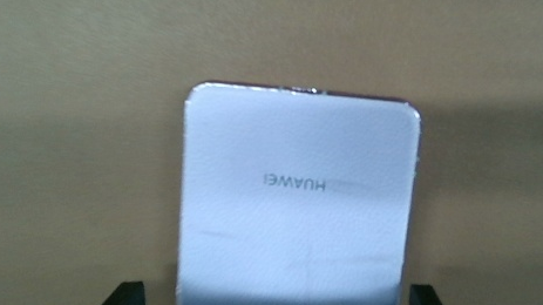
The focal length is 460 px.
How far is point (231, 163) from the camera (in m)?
0.147
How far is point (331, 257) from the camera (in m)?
0.148
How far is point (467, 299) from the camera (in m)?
0.167
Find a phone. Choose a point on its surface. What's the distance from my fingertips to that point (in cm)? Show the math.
Where the fingertips would meet: at (281, 296), depth: about 16.4 cm
Phone: at (298, 217), depth: about 14.7 cm
Ahead = object depth - fingertip depth = 14.7 - 16.4 = -1.7 cm
Right of the fingertips: about 0.7 cm
Down from the fingertips: about -3.2 cm
Straight-line distance = sqrt(ahead^2 + right^2 + down^2) = sqrt((-1.7)^2 + 0.7^2 + (-3.2)^2) = 3.7 cm
